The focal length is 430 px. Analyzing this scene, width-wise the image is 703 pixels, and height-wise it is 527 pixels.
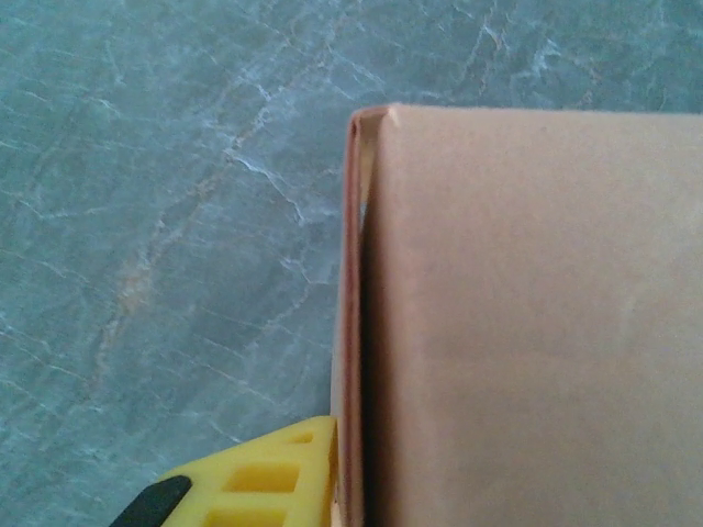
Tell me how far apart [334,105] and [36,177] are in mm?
118

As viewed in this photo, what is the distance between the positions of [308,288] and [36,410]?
9.0cm

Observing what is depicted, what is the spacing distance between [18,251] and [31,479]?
7.4 centimetres

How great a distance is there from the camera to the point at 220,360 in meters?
0.138

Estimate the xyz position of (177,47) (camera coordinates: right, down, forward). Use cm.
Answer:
(-7.4, -9.6, 18.9)

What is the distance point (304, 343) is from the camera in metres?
0.143

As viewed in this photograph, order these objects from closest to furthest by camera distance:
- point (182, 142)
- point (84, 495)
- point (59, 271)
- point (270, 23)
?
point (84, 495), point (59, 271), point (182, 142), point (270, 23)

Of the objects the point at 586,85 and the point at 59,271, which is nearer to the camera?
the point at 59,271

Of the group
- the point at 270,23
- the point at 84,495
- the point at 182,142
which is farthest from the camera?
the point at 270,23

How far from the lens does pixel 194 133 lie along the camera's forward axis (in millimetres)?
172

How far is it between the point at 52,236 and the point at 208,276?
57 millimetres

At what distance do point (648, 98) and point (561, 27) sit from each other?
55mm

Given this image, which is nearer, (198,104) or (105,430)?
(105,430)

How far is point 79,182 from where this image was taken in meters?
0.159

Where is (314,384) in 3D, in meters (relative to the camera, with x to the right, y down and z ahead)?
(-0.010, 0.038, 0.138)

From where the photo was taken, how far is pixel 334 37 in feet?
0.654

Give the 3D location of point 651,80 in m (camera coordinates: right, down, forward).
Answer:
(0.147, -0.088, 0.206)

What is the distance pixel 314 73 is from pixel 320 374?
0.428ft

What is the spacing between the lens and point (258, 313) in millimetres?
145

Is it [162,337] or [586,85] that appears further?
[586,85]

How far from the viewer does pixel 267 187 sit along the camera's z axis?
0.541ft

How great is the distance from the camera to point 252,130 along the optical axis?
175 millimetres

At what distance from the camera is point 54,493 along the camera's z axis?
0.120 meters
